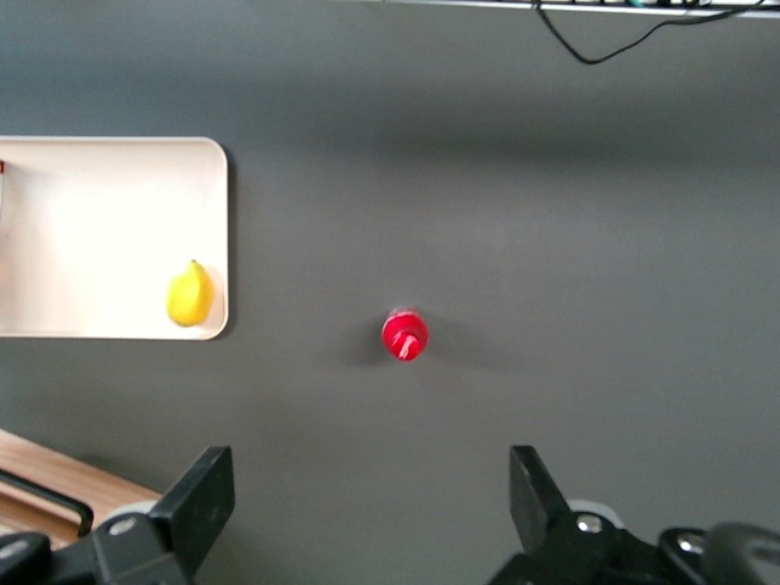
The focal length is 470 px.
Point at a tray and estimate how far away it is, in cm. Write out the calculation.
Location: (106, 216)
Endpoints: (113, 336), (114, 137)
Apparent span = √((114 - 113)² + (336 - 137)²) = 199 px
Physical span ≈ 26.7 cm
Distance = focal length · physical span / apparent span = 470 · 26.7 / 199 = 63.1 cm
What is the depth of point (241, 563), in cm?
64.7
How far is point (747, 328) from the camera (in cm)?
63.4
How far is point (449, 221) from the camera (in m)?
0.628
